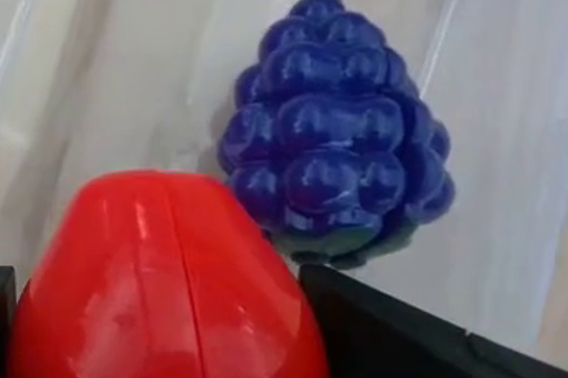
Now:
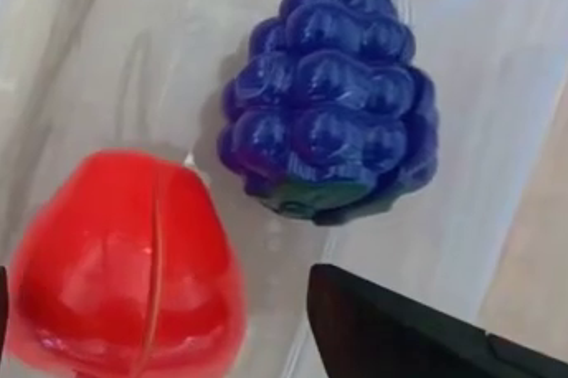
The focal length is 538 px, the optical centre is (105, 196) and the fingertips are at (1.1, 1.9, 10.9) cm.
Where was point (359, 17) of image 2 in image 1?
[336, 52]
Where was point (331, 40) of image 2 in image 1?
[311, 80]
